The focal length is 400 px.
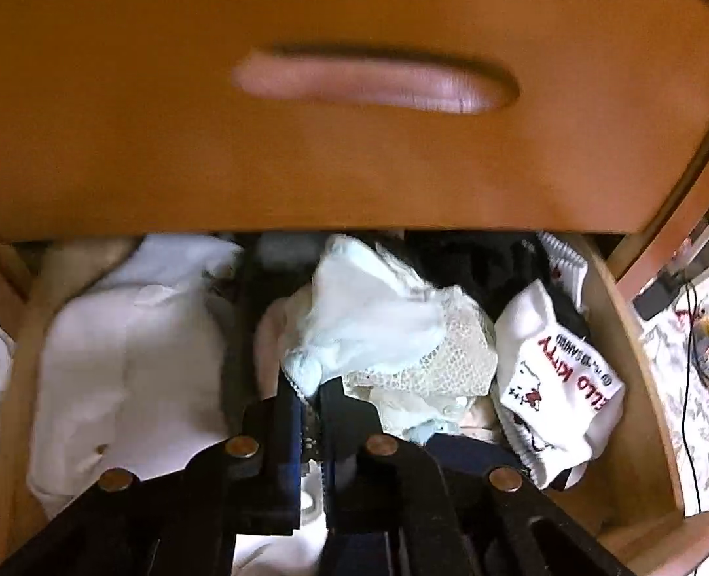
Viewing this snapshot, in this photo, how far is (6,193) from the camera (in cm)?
13.1

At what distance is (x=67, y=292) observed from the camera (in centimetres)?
17.3

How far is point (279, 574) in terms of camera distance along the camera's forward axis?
0.139 meters

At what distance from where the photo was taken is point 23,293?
17.9 cm

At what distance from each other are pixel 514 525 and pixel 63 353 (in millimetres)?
199

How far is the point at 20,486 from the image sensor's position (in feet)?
0.384

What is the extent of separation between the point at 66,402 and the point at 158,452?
0.056 m

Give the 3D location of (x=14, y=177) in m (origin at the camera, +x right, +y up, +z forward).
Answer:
(-0.149, 0.048, 0.126)

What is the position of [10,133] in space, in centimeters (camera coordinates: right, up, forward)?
(-13.9, 6.2, 10.9)

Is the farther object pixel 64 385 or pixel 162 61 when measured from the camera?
pixel 64 385

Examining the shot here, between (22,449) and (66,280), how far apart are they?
9.5cm

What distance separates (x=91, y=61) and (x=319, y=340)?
0.403 ft

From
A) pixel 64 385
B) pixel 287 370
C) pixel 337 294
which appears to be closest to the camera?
pixel 287 370

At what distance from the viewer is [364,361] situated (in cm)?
12.4

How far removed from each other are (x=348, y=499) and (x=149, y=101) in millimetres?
139

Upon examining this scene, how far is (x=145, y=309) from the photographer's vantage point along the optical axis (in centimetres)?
17.7

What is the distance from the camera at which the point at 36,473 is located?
126 mm

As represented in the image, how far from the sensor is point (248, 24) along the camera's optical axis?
0.105m

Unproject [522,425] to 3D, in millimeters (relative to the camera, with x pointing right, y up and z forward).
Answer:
(84, -68, 178)

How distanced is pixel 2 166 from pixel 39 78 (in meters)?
0.052

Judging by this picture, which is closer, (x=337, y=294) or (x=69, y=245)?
(x=337, y=294)

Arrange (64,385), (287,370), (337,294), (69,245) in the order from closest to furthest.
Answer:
1. (287,370)
2. (337,294)
3. (64,385)
4. (69,245)
